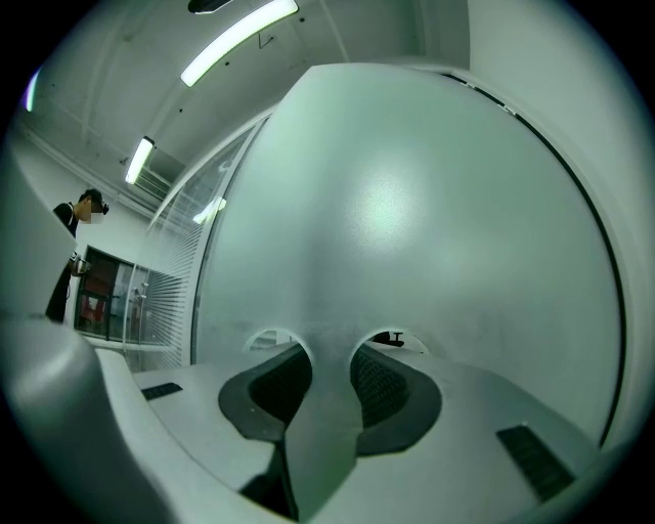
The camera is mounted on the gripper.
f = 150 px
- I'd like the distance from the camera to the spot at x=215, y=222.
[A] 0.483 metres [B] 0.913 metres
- A
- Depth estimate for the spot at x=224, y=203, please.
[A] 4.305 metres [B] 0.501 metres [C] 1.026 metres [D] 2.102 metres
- B
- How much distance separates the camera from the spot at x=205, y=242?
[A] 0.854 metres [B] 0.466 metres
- B
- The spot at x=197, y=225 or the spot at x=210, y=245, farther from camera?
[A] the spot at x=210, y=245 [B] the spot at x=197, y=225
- B
